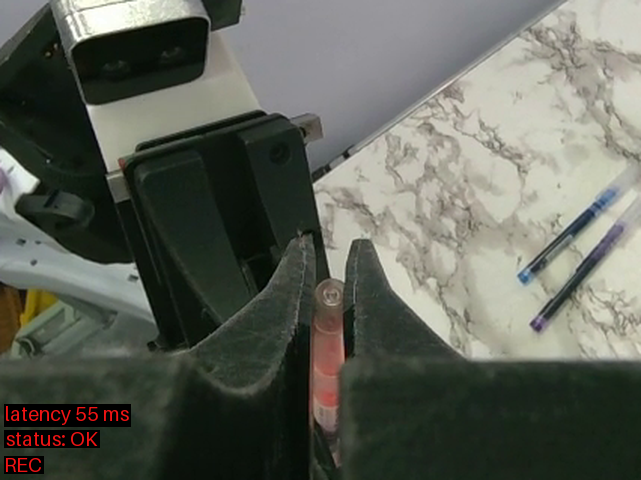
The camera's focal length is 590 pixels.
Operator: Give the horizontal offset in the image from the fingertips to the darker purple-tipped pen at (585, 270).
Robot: 0.189 meters right
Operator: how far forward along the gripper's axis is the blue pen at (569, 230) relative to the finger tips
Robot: about 0.211 meters
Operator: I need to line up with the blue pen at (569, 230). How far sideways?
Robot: 0.185 meters right
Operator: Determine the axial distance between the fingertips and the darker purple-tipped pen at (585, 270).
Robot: about 0.171 meters
